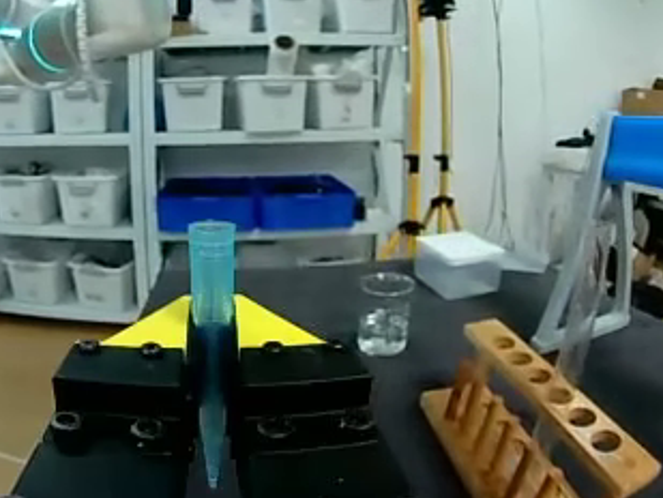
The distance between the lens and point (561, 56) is 2652 mm.
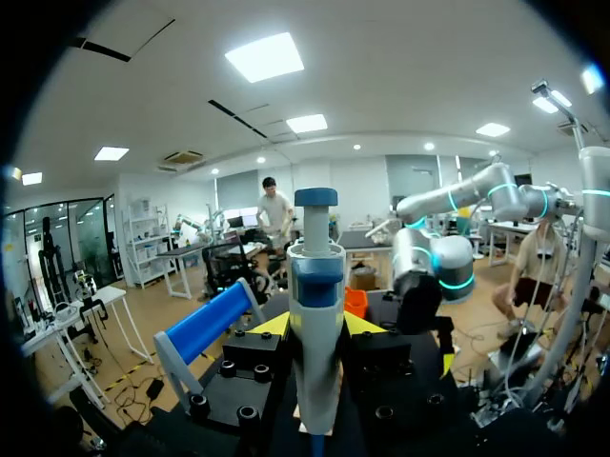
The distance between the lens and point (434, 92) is 1799 mm.
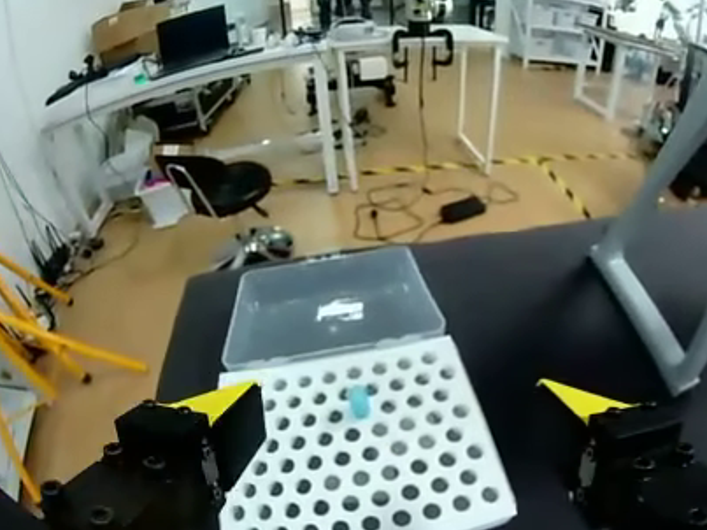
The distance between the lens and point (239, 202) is 1220 mm.
